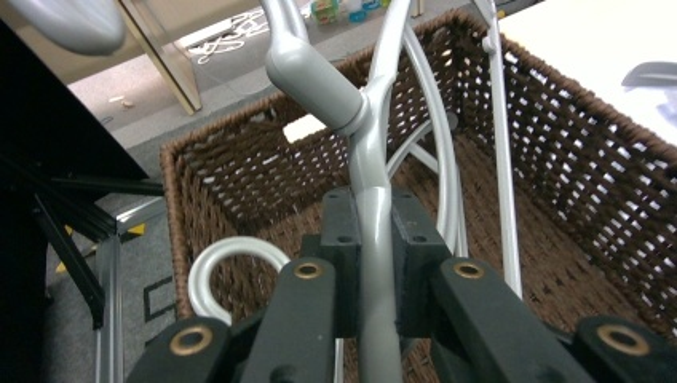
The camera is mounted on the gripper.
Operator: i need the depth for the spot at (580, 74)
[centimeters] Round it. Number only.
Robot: 37
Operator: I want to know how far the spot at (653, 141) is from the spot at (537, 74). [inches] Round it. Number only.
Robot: 3
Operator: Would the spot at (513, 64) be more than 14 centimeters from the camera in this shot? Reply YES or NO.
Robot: YES
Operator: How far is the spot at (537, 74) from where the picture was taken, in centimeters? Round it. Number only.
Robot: 22
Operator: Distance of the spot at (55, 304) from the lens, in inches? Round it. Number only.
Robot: 44
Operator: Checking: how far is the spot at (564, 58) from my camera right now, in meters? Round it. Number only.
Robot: 0.38
